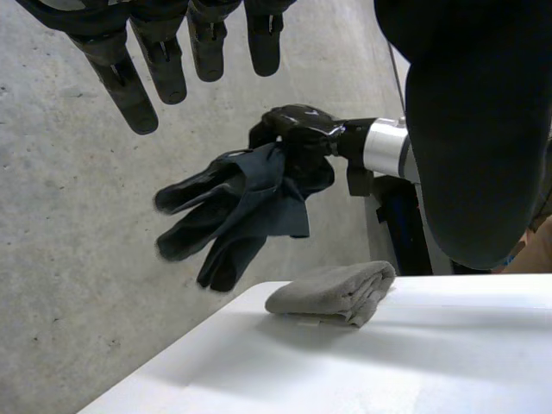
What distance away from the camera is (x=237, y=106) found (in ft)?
3.478

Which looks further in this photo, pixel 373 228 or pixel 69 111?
pixel 373 228

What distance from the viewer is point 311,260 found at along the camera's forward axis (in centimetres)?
127.5

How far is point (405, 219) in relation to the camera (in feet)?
6.151

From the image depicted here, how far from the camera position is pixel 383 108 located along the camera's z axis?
86.20 inches

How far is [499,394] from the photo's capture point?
14.93 inches

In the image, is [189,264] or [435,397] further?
[189,264]

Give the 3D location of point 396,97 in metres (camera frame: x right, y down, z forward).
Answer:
(0.863, -0.811, 2.438)

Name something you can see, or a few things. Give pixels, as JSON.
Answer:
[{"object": "bunched dark cloth", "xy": [272, 202]}]

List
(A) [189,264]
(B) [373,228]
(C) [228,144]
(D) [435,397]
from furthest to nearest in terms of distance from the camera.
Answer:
(B) [373,228] → (C) [228,144] → (A) [189,264] → (D) [435,397]

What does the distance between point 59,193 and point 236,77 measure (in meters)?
0.660

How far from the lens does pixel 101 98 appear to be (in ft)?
2.338

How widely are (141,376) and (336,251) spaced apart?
955 millimetres

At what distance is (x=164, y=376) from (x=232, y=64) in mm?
893

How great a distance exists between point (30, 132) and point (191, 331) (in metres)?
0.529

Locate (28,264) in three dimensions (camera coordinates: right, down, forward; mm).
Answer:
(-422, 92, 569)

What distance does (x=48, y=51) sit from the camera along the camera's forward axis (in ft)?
2.106

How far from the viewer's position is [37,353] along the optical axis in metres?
0.563
